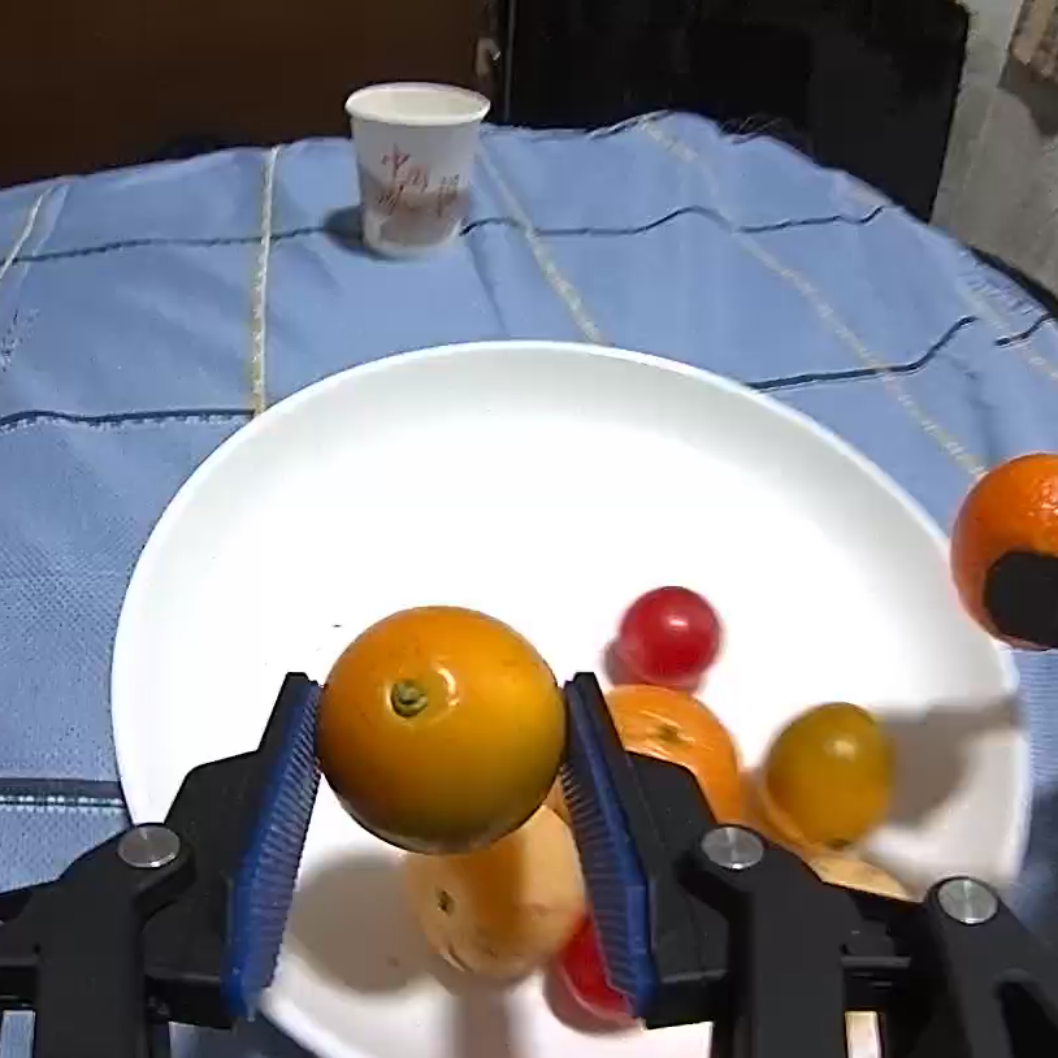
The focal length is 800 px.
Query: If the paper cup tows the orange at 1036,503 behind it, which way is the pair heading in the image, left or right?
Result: Left.
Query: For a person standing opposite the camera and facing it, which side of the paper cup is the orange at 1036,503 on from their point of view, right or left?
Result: Left.
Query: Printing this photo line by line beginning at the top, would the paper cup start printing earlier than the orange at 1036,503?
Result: Yes.
